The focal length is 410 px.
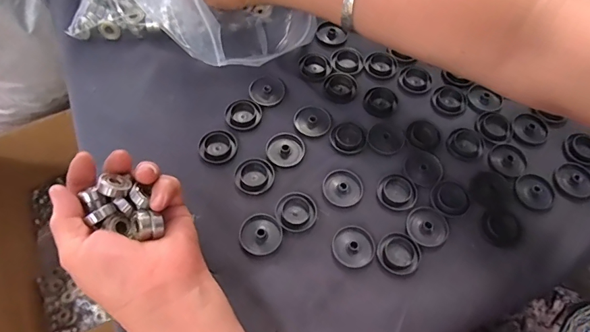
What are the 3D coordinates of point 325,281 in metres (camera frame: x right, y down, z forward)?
(0.023, 0.087, 0.308)

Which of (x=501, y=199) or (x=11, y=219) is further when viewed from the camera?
(x=11, y=219)

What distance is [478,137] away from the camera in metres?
0.375

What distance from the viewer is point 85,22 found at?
1.336 ft

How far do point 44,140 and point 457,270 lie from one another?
2.294ft

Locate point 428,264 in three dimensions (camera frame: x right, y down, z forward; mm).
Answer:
(104, 76, 318)

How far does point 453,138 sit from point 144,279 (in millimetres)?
286

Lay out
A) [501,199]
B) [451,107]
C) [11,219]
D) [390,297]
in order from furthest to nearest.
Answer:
[11,219]
[451,107]
[501,199]
[390,297]

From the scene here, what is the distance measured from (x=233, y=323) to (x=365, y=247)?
11.7cm

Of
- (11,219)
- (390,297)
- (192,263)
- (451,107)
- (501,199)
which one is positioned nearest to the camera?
(192,263)

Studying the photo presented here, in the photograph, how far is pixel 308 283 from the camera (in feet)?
1.006

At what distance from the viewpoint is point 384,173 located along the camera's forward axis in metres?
0.353

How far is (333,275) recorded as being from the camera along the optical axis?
0.312 metres

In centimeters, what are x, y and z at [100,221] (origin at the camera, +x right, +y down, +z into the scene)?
(-12.9, 3.7, 27.1)

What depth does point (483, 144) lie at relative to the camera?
1.224 feet

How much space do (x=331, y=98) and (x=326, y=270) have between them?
16.4 cm

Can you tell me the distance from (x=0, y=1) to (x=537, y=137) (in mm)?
633

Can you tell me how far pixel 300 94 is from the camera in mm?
389

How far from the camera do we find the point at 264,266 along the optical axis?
0.312 metres

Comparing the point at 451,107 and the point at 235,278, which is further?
the point at 451,107

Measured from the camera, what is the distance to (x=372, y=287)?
30.6 cm

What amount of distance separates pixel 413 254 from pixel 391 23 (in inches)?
6.97

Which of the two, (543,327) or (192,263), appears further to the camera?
(543,327)
